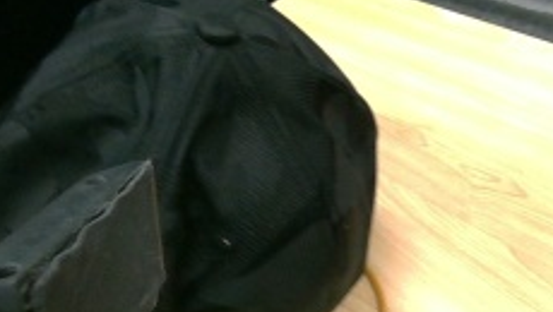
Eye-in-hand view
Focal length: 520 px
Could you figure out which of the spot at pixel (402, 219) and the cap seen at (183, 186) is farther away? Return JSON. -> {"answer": "spot at pixel (402, 219)"}
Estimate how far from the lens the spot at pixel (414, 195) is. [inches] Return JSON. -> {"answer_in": 17.0}
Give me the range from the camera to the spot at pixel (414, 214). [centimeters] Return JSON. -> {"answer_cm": 41.8}
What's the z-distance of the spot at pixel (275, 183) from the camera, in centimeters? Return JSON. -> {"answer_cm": 19.5}
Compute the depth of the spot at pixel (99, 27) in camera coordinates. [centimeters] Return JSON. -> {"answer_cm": 21.3}
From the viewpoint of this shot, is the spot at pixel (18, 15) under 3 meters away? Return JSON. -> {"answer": true}
